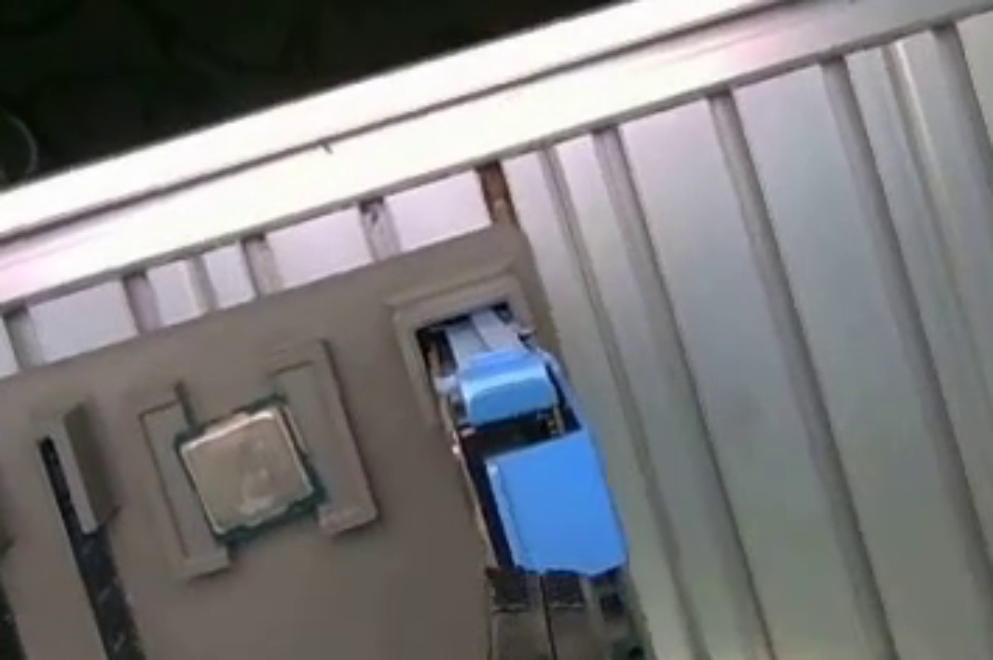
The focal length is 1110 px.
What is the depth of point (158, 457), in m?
0.339
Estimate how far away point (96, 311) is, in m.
0.354
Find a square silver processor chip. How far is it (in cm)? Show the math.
Position in the image: (244, 465)
Endpoints: (225, 417), (270, 523)
Apparent size = √((270 - 225)² + (523 - 417)²) = 115 px
True size ≈ 3.5 cm
Depth = focal length · true size / apparent size = 1110 · 3.5 / 115 = 33.8 cm
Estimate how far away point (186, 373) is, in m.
0.346
